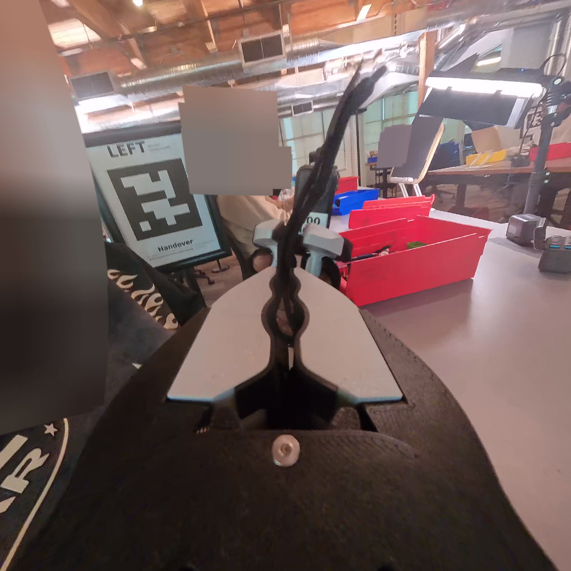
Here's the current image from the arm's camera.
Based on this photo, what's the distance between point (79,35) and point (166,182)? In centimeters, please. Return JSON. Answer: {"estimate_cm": 514}
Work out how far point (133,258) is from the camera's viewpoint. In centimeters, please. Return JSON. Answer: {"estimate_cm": 37}
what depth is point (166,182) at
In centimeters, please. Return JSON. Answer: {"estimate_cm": 54}
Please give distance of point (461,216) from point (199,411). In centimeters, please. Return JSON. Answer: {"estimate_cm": 118}
